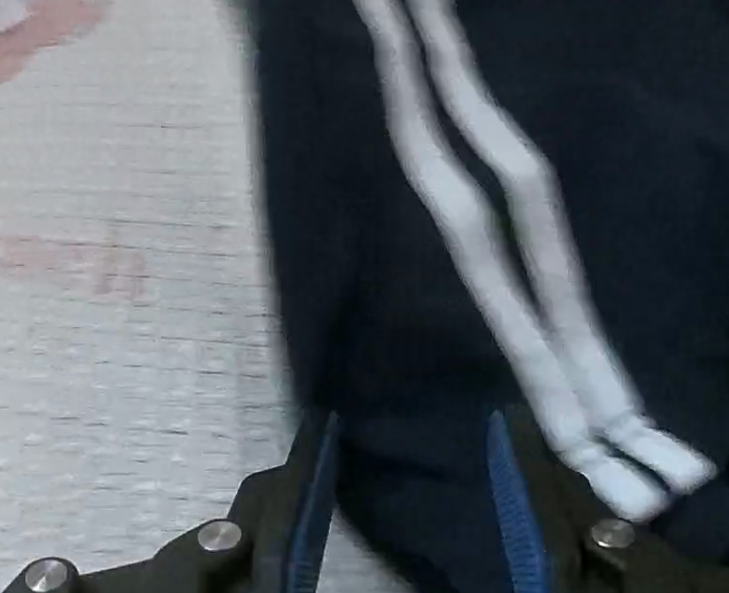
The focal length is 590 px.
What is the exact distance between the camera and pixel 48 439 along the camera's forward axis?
0.143 m

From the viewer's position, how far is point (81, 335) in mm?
153

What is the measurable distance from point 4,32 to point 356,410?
20.2 cm

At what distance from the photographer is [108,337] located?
6.04 inches

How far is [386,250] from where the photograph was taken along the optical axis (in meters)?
0.158

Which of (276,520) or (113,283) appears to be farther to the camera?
(113,283)

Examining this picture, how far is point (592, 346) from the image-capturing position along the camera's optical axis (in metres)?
0.154

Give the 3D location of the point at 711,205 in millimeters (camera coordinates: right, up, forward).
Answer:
(113, 29, 167)

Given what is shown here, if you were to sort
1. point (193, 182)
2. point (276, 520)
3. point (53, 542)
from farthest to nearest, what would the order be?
1. point (193, 182)
2. point (53, 542)
3. point (276, 520)

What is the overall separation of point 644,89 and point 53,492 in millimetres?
231

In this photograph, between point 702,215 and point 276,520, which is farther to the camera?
point 702,215

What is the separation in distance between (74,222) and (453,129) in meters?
0.121

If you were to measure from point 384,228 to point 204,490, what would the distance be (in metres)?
0.085

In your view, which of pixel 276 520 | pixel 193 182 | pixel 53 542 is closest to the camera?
pixel 276 520

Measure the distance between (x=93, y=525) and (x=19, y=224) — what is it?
0.094 metres

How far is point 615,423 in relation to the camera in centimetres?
14.5

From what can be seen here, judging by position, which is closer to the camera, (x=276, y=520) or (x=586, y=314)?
(x=276, y=520)

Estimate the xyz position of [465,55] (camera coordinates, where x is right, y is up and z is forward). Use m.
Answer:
(0.034, 0.083, 0.190)

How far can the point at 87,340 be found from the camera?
0.501 ft

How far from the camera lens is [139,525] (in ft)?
0.451

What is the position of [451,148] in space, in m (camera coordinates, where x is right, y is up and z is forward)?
(0.026, 0.045, 0.173)

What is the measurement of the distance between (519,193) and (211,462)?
4.54 inches

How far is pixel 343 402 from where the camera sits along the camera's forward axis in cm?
14.8
